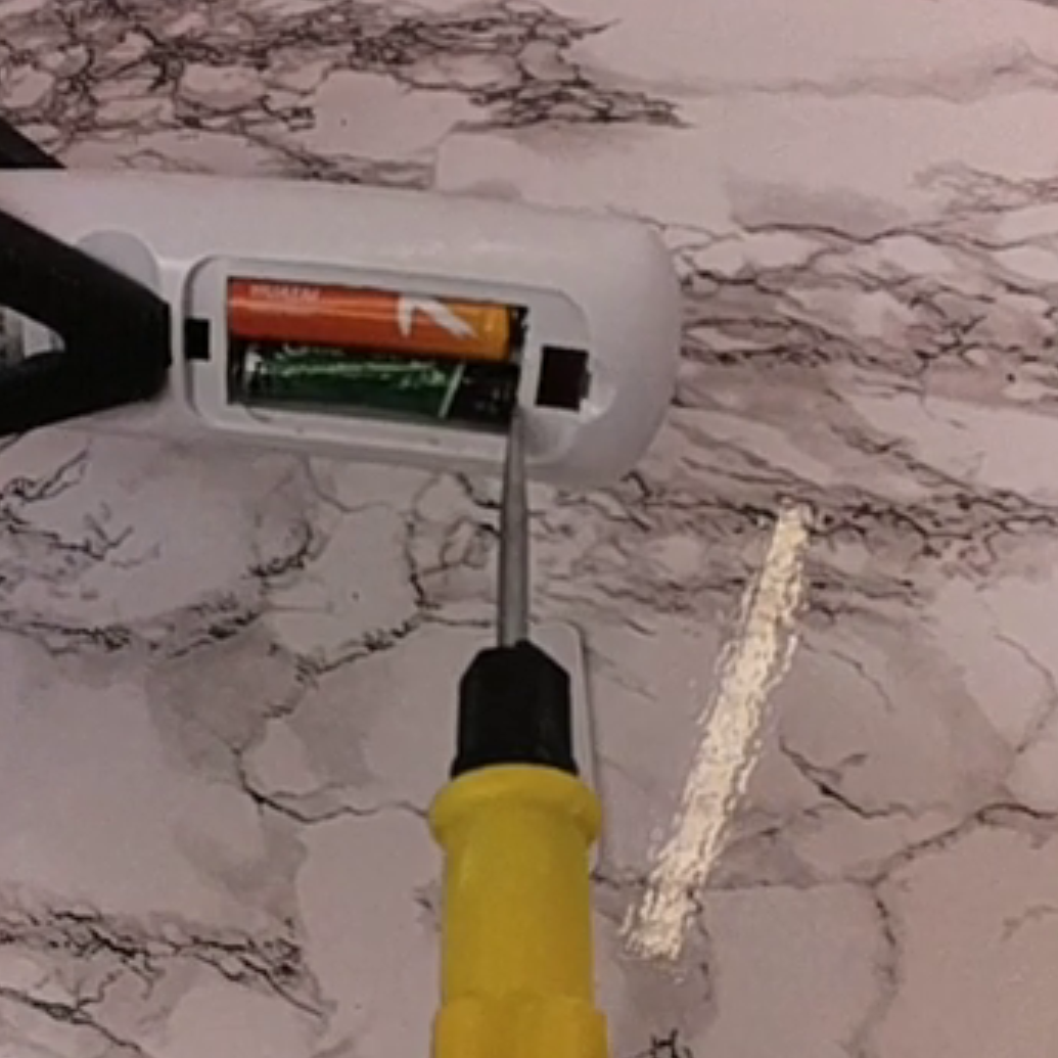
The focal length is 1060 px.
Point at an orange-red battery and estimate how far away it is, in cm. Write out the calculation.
Position in the image: (369, 320)
Opposite edges: (229, 307), (513, 333)
Apparent size = sqrt((513 - 229)^2 + (333 - 307)^2) = 285 px
True size ≈ 4.3 cm
Depth = focal length * true size / apparent size = 1060 * 4.3 / 285 = 16.0 cm
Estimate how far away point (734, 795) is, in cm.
22.8
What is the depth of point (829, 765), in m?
0.228
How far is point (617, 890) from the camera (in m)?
0.224
